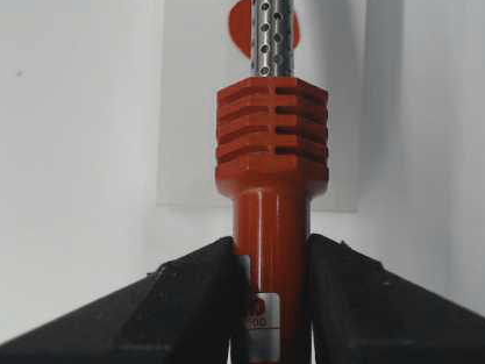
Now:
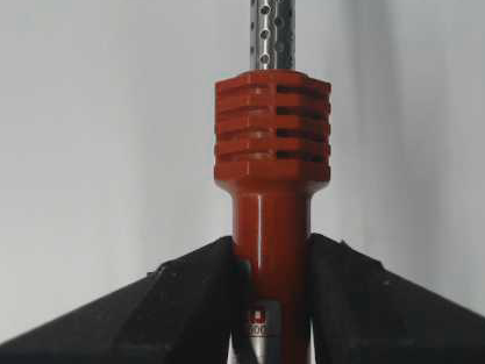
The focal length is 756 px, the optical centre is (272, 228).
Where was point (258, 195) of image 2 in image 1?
moved
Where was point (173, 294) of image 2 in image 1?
on the gripper
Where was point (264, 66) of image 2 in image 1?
moved
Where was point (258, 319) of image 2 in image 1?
moved
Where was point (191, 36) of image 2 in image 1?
hidden
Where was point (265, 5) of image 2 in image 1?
moved
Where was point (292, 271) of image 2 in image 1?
moved
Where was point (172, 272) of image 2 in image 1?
on the gripper
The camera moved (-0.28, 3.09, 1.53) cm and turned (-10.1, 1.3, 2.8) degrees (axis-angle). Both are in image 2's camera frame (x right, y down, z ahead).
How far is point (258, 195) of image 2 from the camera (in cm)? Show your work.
In image 1: it moved, so can't triangulate
Depth by eye ≈ 15.1 cm
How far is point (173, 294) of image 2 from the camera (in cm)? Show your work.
In image 1: it moves with the camera, so can't triangulate
Depth by eye ≈ 10.8 cm
